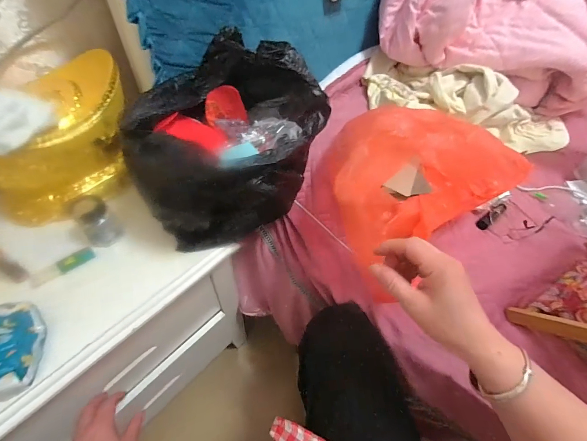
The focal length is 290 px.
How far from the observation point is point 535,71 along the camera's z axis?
2.328 ft

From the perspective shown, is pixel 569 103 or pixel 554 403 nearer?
pixel 554 403

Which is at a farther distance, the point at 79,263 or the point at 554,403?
the point at 79,263

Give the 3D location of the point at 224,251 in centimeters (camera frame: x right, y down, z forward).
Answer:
(-11.7, 5.2, 49.6)

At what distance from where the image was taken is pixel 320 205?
54.3cm

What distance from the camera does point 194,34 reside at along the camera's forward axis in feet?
1.623

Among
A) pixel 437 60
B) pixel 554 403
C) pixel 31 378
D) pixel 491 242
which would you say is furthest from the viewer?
pixel 437 60

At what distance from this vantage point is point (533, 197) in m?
0.601

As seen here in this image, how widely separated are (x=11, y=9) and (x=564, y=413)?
0.851 m

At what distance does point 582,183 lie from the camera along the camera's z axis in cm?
63.7

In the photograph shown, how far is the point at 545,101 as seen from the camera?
814mm

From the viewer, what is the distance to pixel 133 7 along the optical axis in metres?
0.423

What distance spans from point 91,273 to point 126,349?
13.5 cm

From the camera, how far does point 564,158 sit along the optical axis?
27.33 inches

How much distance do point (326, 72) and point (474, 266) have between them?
0.553 metres

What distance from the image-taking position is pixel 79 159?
491 millimetres

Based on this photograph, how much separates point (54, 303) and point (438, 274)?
1.654 ft

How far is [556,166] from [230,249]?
29.77 inches

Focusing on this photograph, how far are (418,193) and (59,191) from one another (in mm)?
605

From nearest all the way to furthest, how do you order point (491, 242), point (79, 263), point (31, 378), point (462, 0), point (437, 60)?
point (31, 378) → point (79, 263) → point (491, 242) → point (462, 0) → point (437, 60)

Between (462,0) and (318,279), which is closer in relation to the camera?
(318,279)

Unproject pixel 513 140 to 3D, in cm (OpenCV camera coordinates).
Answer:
(53.1, -19.4, 71.2)

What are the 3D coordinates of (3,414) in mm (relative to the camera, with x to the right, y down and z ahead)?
(-321, 215, 326)
